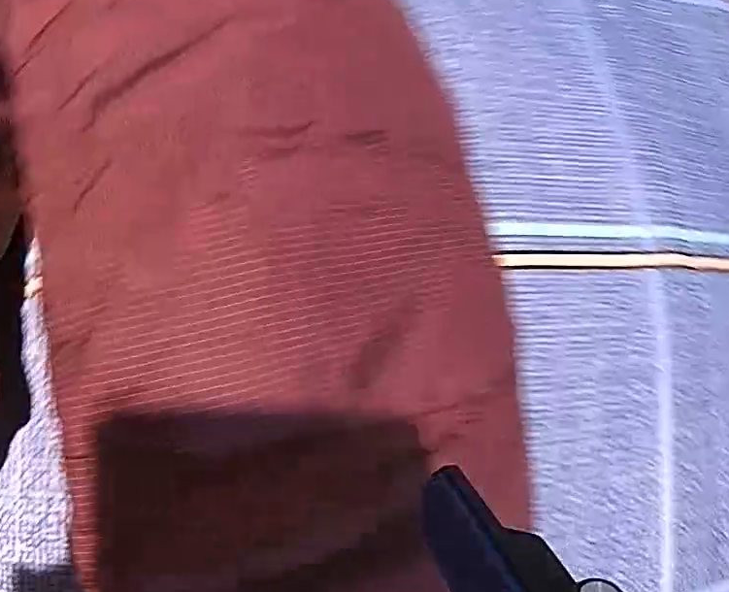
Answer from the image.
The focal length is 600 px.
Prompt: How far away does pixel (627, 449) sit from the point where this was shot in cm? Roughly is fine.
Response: 23

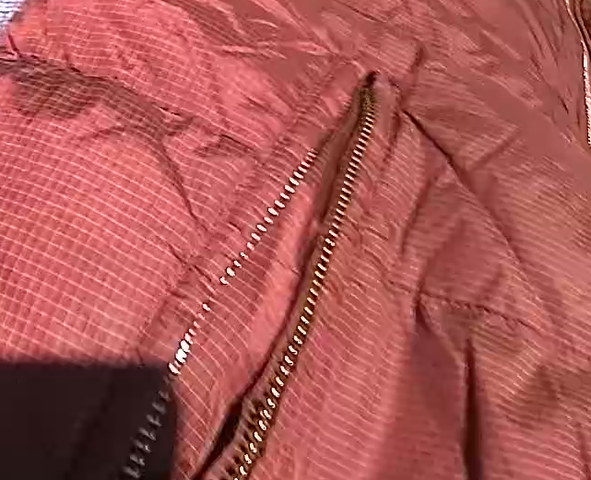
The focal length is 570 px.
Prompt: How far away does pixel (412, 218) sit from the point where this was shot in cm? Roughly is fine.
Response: 16

